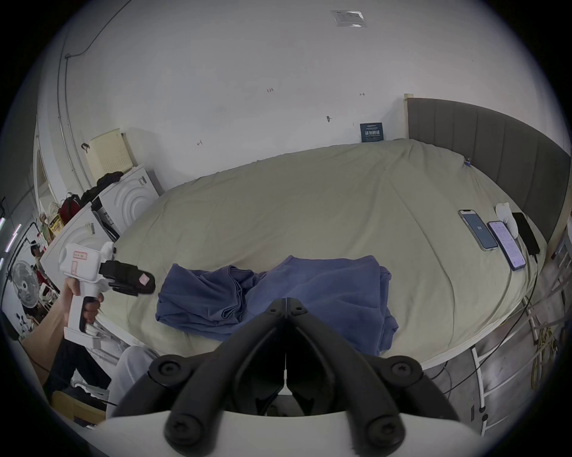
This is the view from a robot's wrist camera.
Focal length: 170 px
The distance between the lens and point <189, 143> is 113 cm.
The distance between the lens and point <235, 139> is 112 cm.
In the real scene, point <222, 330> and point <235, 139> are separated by 124 cm, point to point.
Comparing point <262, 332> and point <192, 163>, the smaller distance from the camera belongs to point <262, 332>.
